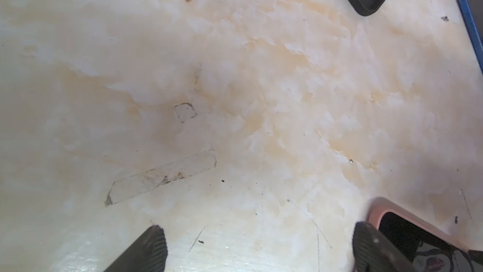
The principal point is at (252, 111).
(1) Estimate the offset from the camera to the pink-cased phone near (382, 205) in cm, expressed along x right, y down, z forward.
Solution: (10.8, 8.3, 21.0)
